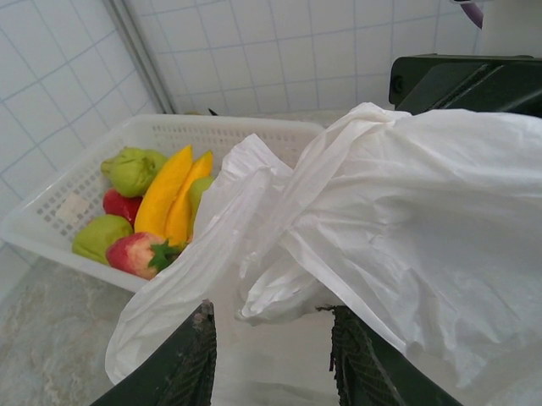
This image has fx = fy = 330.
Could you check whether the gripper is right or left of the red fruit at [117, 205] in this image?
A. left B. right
B
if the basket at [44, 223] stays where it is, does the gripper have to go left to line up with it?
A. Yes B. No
A
